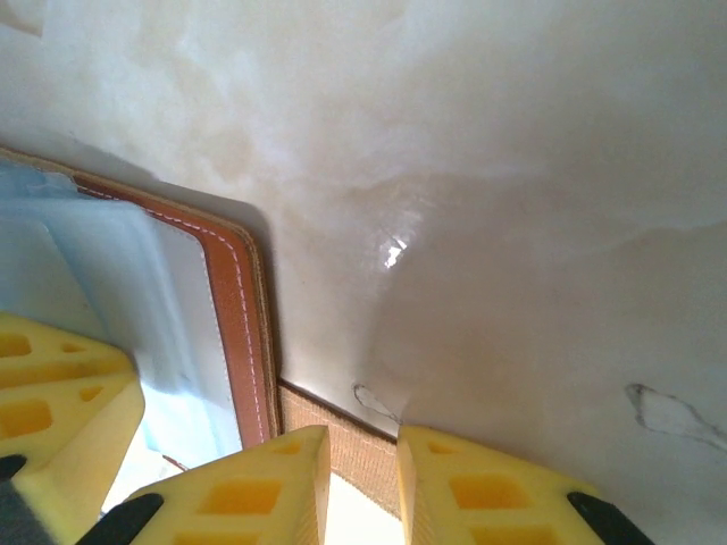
Prompt: Give the fingertip-relative position of the open card holder at (233,329), gripper frame. [cm] Positive means right and up and forward.
Response: [-2.9, 1.9, 1.5]

